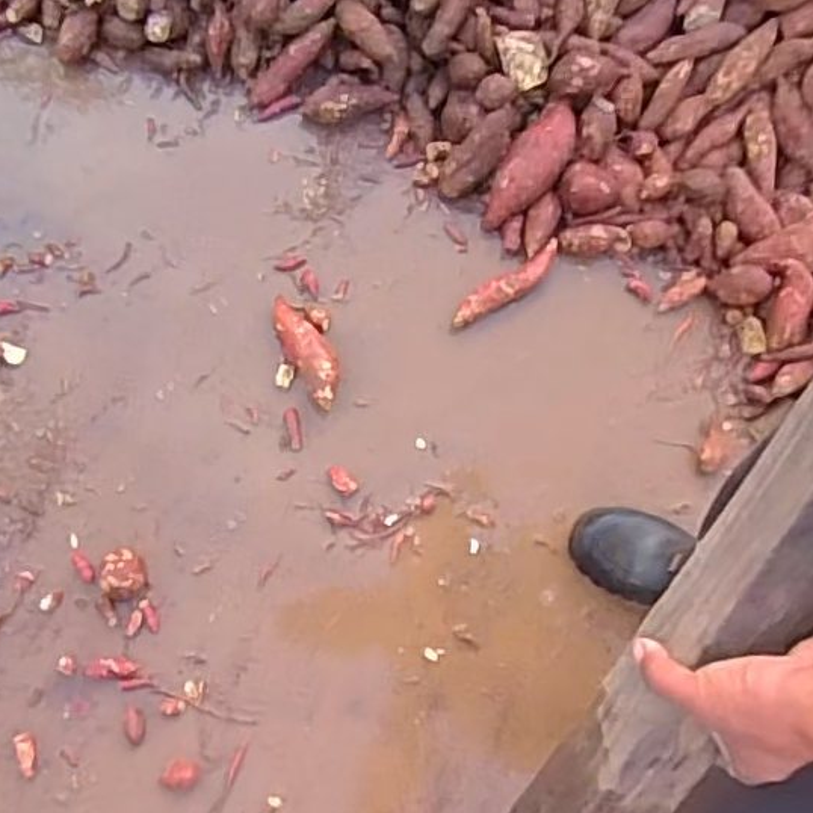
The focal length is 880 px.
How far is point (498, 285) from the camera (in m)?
1.30
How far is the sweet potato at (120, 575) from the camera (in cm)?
116.9
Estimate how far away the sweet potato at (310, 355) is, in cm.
127.7
